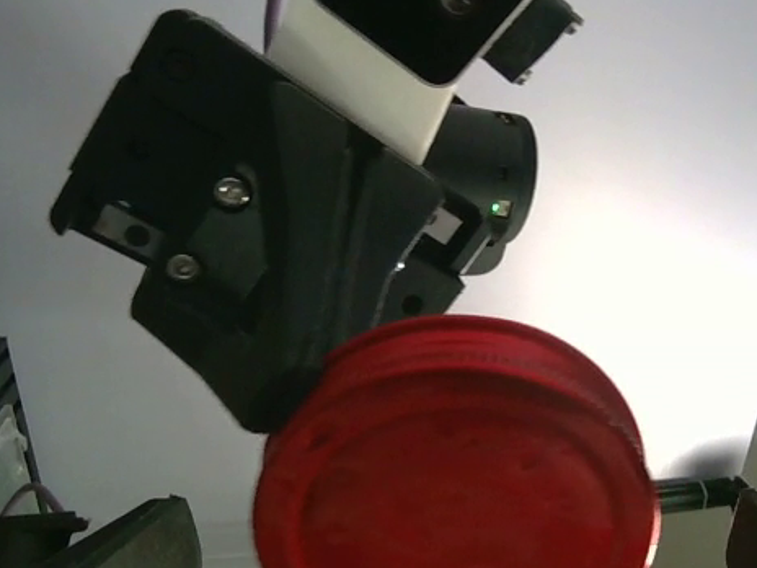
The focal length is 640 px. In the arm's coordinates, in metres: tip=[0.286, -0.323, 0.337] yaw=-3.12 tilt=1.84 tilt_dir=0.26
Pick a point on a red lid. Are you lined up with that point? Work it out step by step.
Red lid: at (459, 513)
Going straight down, the gripper lands at: (464, 532)
Offset right in the image ≈ -0.002 m
Offset up in the image ≈ -0.002 m
Image right, in the arm's axes = (cos(yaw), sin(yaw)) = (cos(-3.12), sin(-3.12)) = (-1.000, -0.022)
Image up, in the arm's axes = (-sin(yaw), cos(yaw)) = (0.022, -1.000)
Move = offset right × image right + offset up × image up = -0.002 × (-1.000, -0.022) + (-0.002) × (0.022, -1.000) = (0.002, 0.002) m
New position = tip + move = (0.286, -0.323) + (0.002, 0.002) = (0.288, -0.321) m
Length of the move = √(0.002² + 0.002²) = 0.003 m
Lined up (within 0.02 m)? 0.003 < 0.02, so yes
